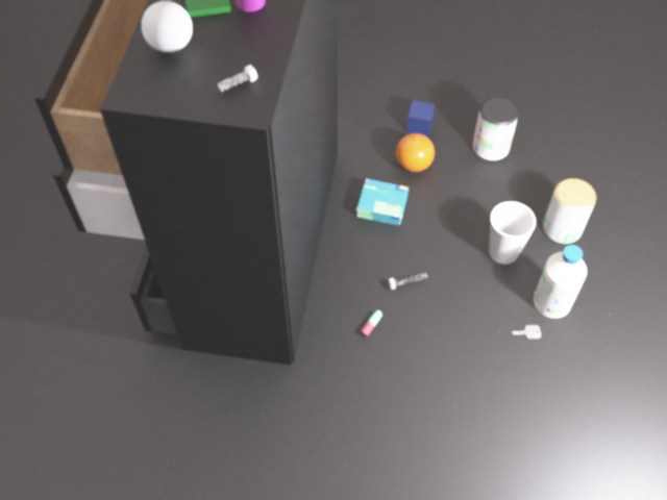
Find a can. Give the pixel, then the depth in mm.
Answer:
(495, 128), 1569 mm

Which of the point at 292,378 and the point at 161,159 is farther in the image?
the point at 292,378

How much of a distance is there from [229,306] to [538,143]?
774 millimetres

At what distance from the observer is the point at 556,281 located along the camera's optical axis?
1.361 m

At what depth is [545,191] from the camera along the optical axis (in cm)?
160.6

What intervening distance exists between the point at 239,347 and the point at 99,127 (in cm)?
50.9

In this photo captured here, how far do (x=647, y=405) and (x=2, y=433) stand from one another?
1054mm

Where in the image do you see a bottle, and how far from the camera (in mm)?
(560, 282), 1359 mm

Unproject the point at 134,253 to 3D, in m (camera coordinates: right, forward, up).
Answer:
(-0.364, 1.528, -0.007)

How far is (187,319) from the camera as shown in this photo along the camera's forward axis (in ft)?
4.328

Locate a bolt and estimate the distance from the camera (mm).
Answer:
(405, 280), 1478 mm

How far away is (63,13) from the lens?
1.893 m

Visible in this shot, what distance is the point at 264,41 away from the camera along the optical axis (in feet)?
3.244

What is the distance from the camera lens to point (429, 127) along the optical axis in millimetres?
1665

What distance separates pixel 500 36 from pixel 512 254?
2.031 feet

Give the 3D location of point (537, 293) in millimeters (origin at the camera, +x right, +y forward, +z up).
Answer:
(360, 1441, -76)

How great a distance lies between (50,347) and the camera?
1.422m

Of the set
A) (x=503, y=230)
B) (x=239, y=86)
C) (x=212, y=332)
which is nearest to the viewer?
(x=239, y=86)

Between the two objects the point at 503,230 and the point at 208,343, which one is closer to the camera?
the point at 208,343

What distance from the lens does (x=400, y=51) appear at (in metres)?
1.825

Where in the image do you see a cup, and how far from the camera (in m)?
(513, 225), 1.503 m
